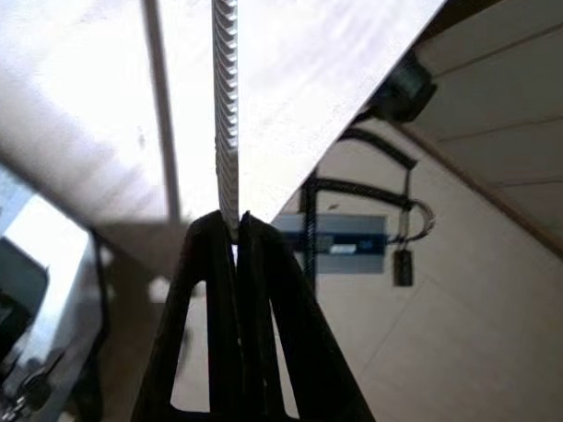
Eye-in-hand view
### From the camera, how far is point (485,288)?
Point (485,288) sits about 118.5 cm away.

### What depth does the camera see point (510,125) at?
Close to 89.9 cm.

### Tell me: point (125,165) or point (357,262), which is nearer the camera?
The closer one is point (125,165).

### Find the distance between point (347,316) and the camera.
It's 111.8 cm away.

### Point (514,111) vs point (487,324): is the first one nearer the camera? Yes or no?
Yes

